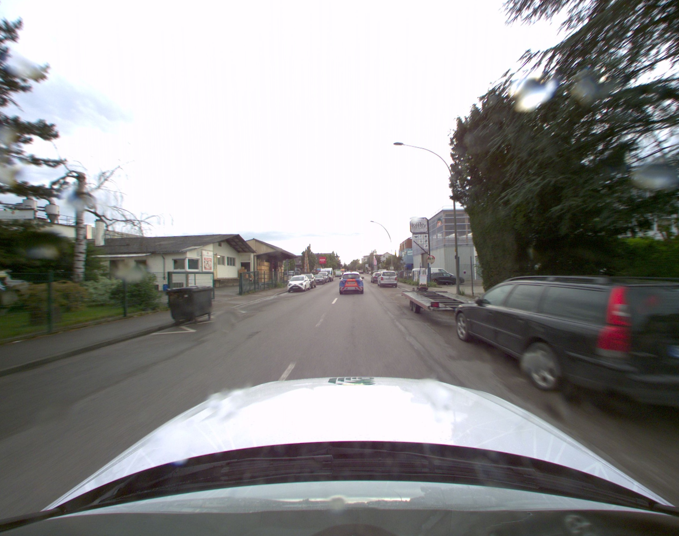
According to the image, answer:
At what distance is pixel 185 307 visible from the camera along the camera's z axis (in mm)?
9686

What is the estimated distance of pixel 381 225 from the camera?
47.2 m

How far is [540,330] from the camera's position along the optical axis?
349 centimetres

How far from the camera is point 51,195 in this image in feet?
33.9

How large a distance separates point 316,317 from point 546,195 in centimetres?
898

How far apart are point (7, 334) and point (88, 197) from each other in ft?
19.4

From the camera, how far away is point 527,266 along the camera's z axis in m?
10.3

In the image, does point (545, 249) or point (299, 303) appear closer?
point (545, 249)

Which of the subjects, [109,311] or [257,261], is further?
[257,261]

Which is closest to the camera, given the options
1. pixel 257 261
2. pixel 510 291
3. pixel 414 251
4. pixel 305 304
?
pixel 510 291

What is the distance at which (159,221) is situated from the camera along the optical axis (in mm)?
12856

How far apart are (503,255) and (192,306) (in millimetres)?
11698

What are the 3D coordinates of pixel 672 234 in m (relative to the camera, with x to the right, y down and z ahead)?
(11.71, -1.14, 9.54)

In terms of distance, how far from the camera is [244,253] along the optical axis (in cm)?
4329

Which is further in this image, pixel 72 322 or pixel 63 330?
pixel 72 322

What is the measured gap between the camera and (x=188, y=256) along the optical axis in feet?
88.3

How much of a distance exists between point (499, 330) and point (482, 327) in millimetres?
547

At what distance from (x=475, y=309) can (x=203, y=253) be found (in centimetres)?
2921

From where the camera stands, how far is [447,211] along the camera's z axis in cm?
5086

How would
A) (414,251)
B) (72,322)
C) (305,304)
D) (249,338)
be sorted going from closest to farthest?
1. (249,338)
2. (72,322)
3. (305,304)
4. (414,251)

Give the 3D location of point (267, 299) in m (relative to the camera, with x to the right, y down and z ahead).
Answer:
(-4.65, 2.05, 18.27)

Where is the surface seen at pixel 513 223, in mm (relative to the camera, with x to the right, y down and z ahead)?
(6194, -1557, 9822)

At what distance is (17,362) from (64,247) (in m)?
10.1
